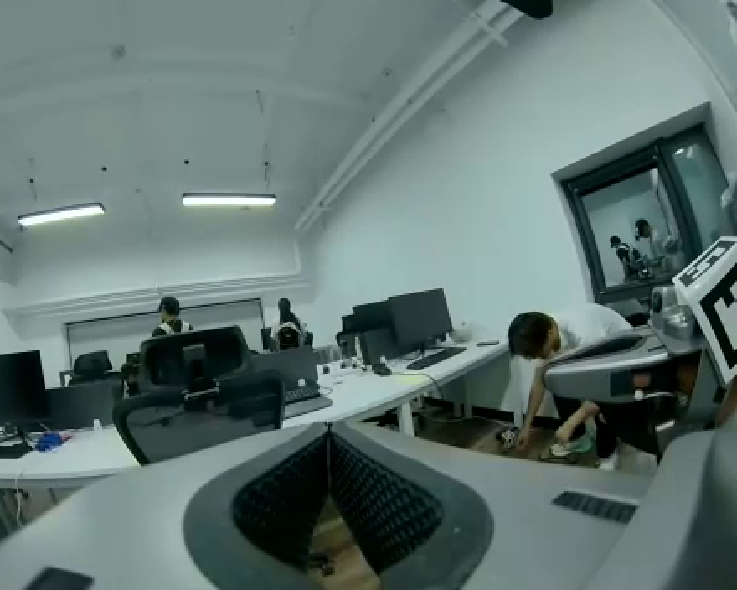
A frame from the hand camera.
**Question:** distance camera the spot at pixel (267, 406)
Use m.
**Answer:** 0.72 metres.

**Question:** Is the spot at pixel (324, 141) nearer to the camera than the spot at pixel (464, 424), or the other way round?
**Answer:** The spot at pixel (464, 424).

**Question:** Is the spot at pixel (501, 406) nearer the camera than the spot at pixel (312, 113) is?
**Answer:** Yes.

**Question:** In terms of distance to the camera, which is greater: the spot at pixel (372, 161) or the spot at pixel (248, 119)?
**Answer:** The spot at pixel (372, 161).

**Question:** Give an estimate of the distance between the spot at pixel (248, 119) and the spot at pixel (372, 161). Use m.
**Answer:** 1.59 metres.

